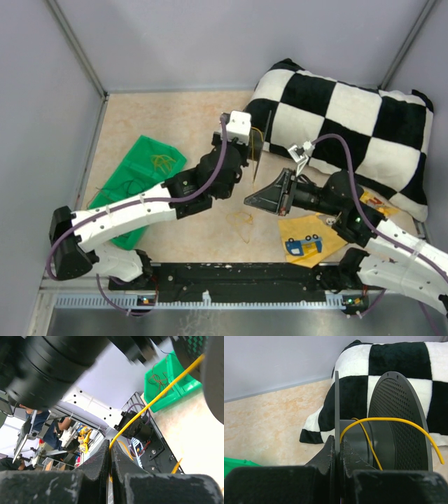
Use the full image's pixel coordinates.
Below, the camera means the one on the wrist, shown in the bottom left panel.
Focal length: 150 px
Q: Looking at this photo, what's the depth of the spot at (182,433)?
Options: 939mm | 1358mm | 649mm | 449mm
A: 449mm
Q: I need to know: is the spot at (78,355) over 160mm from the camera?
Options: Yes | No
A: No
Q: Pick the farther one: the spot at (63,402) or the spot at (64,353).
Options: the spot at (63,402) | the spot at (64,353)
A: the spot at (63,402)
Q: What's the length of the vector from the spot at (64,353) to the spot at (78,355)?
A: 10mm
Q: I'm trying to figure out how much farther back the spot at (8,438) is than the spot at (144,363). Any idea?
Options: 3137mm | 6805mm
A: 3137mm
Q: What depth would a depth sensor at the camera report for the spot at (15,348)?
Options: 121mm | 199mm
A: 121mm
